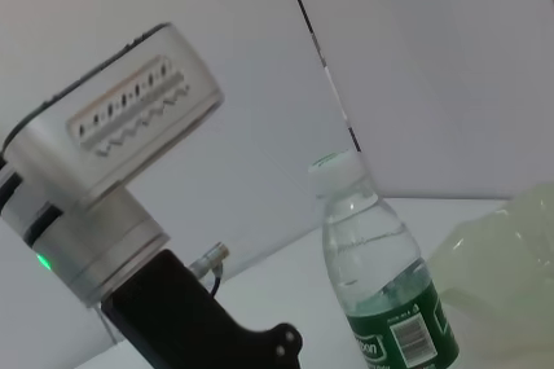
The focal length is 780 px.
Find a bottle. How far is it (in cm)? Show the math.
Location: (382, 281)
Opposite edges: (339, 302), (426, 266)
Apparent size = √((426 − 339)² + (302 − 266)²) = 94 px
Physical size ≈ 5.9 cm
Distance = focal length × physical size ÷ apparent size = 780 × 5.9 ÷ 94 = 49.0 cm
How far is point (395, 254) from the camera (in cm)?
48.0
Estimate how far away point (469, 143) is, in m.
0.837
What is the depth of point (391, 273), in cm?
48.0
